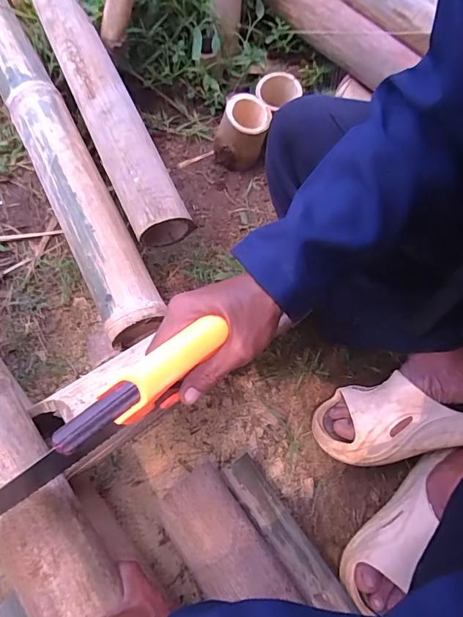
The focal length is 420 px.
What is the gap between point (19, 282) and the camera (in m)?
0.663

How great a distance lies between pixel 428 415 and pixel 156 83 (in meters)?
0.728

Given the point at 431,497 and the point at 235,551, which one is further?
the point at 431,497

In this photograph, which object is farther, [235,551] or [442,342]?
[442,342]

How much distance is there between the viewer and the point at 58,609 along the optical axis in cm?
33.5

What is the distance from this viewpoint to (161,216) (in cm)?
51.5

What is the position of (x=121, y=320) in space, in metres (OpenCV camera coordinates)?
(-0.134, 0.015, 0.511)

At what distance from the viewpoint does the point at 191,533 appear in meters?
0.426

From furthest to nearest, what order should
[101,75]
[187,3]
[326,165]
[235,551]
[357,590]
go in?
[187,3]
[101,75]
[357,590]
[235,551]
[326,165]

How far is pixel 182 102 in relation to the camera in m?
0.815

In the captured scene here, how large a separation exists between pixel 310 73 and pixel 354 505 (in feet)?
2.461

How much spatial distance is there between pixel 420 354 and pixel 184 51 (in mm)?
670

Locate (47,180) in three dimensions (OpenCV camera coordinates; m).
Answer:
(-0.255, -0.178, 0.583)

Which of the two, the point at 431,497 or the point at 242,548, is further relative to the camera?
the point at 431,497

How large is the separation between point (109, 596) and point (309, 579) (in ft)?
0.759

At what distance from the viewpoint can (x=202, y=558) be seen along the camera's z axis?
417 mm

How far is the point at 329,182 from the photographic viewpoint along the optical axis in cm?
34.7

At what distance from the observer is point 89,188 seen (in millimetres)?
569

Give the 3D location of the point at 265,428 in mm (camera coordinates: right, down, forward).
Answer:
(48, 169, 590)

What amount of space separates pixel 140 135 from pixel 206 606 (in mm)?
532

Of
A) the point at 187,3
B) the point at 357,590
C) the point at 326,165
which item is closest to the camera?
the point at 326,165

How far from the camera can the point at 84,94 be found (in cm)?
58.0

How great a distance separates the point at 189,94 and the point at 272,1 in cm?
21.5
